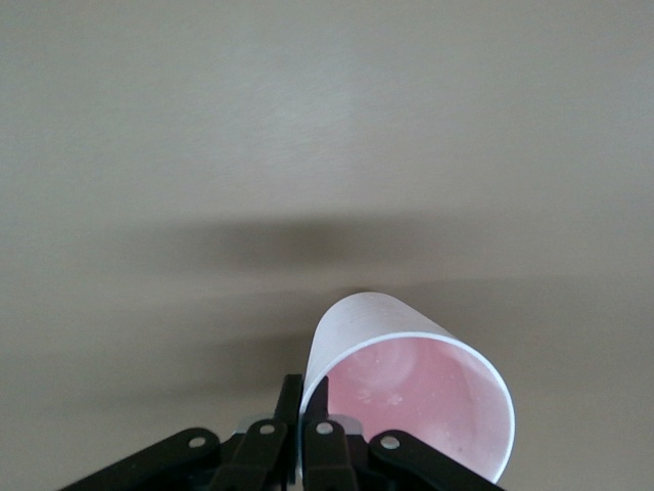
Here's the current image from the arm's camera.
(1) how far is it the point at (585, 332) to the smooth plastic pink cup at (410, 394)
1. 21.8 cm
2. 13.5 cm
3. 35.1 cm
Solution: 2
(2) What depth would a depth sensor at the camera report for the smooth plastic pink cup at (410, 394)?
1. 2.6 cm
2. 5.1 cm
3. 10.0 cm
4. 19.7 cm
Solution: 4
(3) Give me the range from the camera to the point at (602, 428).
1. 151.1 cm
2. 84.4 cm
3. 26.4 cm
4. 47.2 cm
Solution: 3
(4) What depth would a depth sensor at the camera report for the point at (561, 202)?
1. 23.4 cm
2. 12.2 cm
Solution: 1
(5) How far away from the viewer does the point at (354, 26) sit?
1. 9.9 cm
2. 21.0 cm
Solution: 2
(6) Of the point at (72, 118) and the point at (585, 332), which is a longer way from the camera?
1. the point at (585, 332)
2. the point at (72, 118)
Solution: 1
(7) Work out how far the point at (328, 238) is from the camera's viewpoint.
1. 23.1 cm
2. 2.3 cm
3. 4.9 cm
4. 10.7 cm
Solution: 1
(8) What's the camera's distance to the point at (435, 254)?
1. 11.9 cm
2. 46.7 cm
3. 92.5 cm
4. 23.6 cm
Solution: 4
